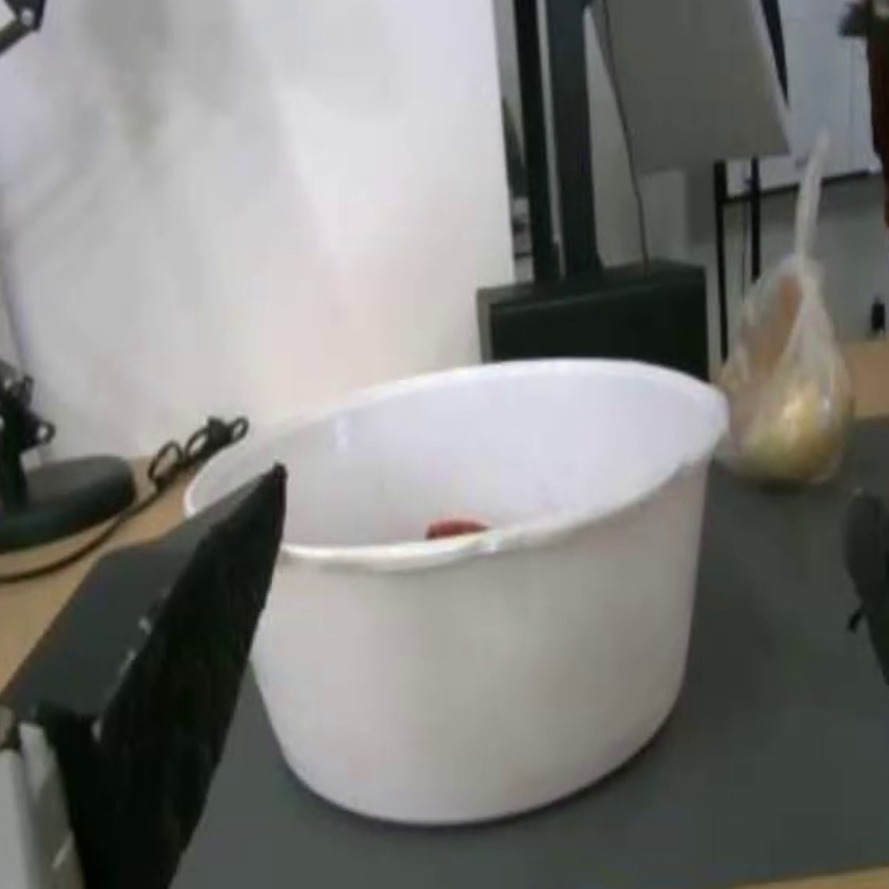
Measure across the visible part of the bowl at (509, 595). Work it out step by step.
True span ≈ 21.6 cm
Edge pixels: (425, 377), (583, 786)
Span in the image = √((583 − 425)² + (786 − 377)²) = 438 px
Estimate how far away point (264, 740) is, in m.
0.357
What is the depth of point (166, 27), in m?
0.755
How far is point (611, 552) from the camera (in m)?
0.257
